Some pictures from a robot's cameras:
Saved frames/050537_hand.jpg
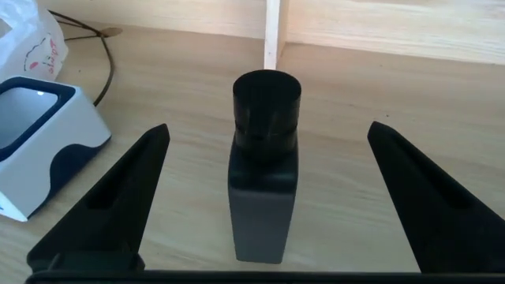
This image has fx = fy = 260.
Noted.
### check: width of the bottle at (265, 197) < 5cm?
yep

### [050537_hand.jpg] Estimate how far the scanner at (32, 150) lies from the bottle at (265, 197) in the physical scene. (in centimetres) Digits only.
20.3

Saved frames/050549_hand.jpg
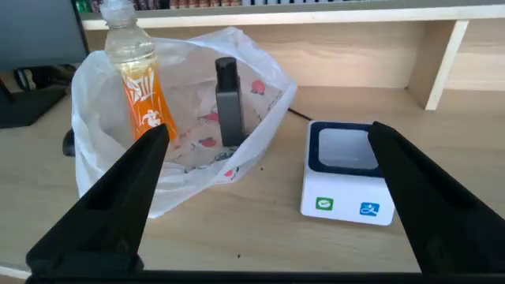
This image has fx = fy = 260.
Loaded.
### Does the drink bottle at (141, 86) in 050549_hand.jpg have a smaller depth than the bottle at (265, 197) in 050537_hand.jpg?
nope

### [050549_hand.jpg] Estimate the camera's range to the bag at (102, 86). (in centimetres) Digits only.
39.2

